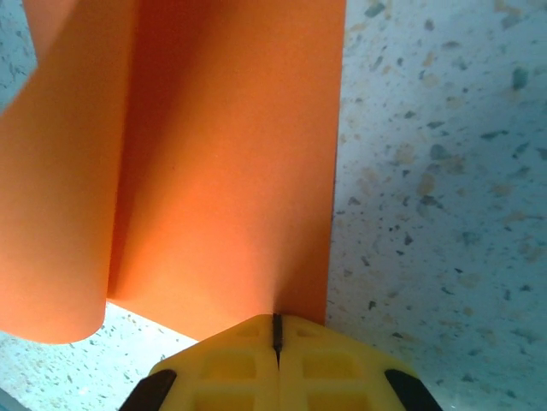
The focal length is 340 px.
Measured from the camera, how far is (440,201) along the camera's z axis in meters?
0.064

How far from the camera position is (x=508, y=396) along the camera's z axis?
7.0cm

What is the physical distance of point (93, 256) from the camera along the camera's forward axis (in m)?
0.107

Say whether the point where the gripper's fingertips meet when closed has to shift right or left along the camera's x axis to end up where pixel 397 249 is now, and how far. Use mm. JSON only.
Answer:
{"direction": "right", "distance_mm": 25}

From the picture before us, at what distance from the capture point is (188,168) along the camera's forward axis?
0.091 m

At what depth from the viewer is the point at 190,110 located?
0.085 meters

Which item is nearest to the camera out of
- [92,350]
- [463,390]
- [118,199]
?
[463,390]

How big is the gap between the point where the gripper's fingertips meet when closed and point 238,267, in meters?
0.022

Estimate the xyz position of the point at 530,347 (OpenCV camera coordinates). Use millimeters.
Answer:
(50, 27, 65)

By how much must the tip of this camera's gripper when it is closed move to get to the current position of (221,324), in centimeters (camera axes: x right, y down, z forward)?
(-1.8, 0.2, 1.2)

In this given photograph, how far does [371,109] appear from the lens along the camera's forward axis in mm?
64

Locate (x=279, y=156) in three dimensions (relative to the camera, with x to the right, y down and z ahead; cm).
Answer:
(0.1, -1.2, 7.7)

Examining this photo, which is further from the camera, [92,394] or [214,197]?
[92,394]

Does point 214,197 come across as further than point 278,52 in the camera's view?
Yes

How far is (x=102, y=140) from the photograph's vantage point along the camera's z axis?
0.090 m

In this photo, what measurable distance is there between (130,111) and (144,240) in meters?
0.041

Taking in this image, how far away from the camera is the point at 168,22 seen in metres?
0.080

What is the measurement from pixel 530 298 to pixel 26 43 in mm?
153

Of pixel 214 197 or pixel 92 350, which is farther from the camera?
pixel 92 350

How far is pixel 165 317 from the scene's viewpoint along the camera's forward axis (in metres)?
0.119

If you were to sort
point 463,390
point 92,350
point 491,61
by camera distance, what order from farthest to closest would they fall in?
point 92,350, point 463,390, point 491,61

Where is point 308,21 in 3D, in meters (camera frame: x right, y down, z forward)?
(0.007, -0.036, 0.064)

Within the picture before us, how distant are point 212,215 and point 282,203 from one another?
2.2 cm

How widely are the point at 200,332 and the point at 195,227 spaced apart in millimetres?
39

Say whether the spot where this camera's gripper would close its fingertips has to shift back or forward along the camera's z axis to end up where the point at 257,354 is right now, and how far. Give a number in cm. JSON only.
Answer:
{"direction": "back", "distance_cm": 2.3}

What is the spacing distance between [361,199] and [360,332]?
34mm

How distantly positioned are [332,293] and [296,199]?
0.025 metres
